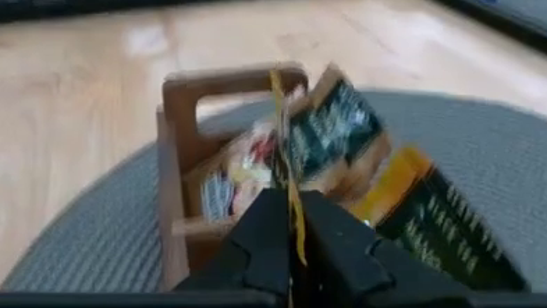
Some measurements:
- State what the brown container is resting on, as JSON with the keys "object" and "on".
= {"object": "brown container", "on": "grey mat"}
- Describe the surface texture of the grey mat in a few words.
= fine woven ridges
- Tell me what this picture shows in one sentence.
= A brown container with packets in it sits on a round grey mat on a light wooden table, with another dark green and orange packet beside it and a dark gripper in the foreground.
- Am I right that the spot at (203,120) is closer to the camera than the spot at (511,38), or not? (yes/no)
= yes
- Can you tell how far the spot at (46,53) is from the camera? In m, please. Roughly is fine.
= 0.38
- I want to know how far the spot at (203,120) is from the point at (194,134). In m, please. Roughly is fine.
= 0.09
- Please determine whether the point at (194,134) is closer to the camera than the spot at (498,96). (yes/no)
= yes
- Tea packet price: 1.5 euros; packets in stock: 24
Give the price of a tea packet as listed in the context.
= The listed price of a tea packet is 1.5 euros.
